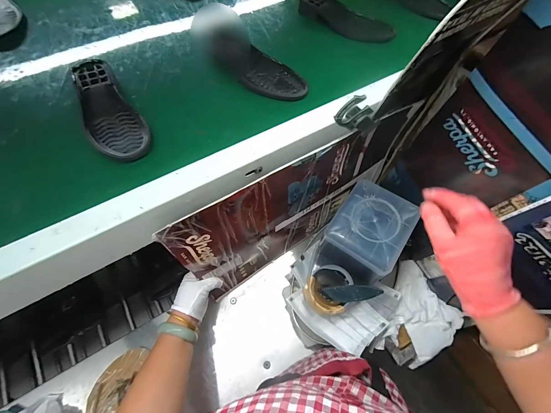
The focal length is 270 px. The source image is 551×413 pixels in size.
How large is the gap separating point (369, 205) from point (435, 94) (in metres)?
0.212

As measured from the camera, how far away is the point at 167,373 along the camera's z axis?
0.415m

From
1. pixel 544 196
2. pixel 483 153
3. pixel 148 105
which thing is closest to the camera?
pixel 544 196

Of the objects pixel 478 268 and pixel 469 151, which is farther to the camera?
pixel 469 151

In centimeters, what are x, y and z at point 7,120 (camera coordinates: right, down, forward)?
(-40.4, -13.0, 40.4)

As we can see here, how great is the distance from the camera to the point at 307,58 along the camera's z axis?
526 millimetres

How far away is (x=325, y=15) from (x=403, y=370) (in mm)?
1416

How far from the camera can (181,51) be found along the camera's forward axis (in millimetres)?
505

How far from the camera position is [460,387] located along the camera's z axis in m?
1.024

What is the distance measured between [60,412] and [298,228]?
569mm

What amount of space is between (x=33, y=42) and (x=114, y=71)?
0.215 meters

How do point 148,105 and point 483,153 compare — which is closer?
point 483,153

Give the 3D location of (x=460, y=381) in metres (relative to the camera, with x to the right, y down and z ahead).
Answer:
(0.709, 0.671, 1.025)

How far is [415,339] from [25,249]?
2.203ft

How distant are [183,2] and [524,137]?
66.7 cm

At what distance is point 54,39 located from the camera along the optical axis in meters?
0.519

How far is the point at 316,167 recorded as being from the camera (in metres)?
0.425

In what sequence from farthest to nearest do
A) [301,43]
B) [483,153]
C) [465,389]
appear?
[465,389] → [301,43] → [483,153]

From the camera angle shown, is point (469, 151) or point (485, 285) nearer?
point (485, 285)

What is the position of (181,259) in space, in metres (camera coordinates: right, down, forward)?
(-0.143, 0.080, 0.405)

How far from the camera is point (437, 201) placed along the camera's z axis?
0.316 metres

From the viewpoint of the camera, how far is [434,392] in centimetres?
111.2

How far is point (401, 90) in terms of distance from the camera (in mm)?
376
